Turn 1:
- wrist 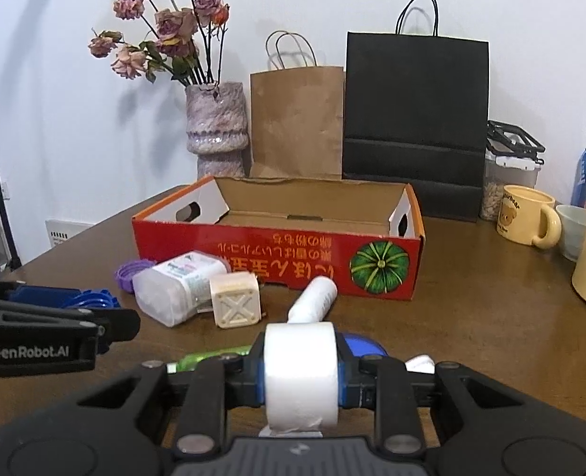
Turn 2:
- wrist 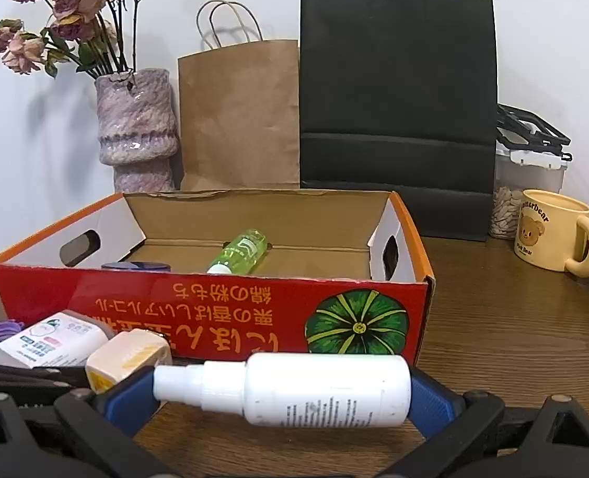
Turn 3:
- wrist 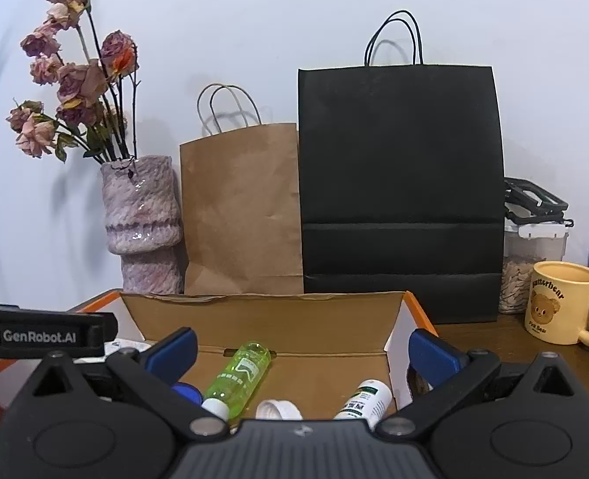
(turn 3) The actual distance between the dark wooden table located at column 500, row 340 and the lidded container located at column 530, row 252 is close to 13 centimeters.
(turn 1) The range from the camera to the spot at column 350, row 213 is 56 centimeters.
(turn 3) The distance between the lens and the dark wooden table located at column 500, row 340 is 31 centimeters.
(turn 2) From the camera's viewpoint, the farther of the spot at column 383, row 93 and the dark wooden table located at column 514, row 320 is the spot at column 383, row 93.
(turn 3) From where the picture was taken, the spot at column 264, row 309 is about 33 centimeters away.
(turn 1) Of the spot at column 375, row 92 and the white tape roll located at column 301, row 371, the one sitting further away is the spot at column 375, row 92.
